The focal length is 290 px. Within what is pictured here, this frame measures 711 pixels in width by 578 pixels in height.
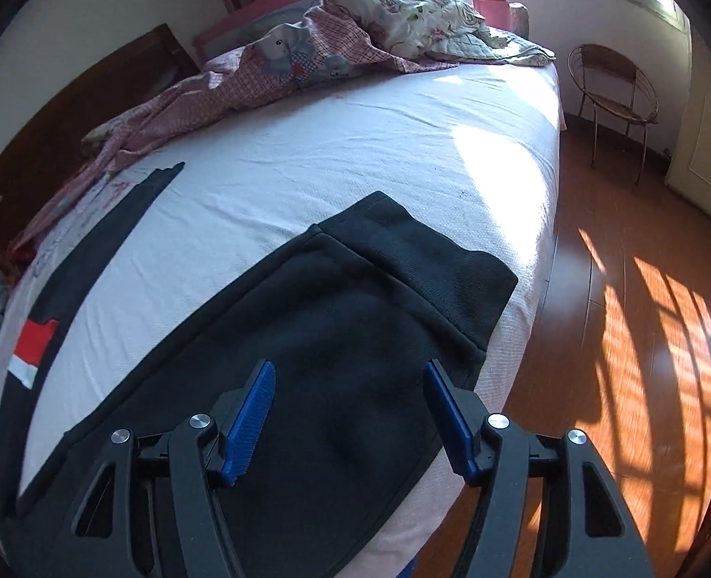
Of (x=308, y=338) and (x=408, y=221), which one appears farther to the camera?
(x=408, y=221)

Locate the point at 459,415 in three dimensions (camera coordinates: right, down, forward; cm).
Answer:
(3.2, 3.9, 8.0)

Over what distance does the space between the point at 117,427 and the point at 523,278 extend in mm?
291

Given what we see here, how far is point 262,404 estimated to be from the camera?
0.331ft

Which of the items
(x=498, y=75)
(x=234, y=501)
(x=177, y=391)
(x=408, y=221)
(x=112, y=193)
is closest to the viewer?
(x=234, y=501)

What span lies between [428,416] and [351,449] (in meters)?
0.038

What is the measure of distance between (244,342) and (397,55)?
1.709 feet

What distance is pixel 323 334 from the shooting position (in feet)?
0.472

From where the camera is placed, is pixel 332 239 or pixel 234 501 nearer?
pixel 234 501

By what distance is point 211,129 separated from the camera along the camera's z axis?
1.521ft

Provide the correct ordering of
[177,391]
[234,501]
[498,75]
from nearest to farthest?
[234,501] < [177,391] < [498,75]

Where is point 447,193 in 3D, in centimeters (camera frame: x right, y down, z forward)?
(6.8, -6.9, 19.7)

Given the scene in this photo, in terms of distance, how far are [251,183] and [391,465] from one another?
0.880 feet

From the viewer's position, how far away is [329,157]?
254 millimetres

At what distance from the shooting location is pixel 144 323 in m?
0.188

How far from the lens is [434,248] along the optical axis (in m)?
0.165

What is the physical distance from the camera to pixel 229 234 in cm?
22.2

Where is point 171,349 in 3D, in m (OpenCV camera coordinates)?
(-0.115, 0.037, 0.152)

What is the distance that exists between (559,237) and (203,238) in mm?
905

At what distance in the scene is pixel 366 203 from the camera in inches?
7.57

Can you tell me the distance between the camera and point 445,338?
0.440 ft

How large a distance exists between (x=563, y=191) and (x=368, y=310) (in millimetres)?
1069

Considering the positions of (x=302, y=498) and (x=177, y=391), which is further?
(x=177, y=391)
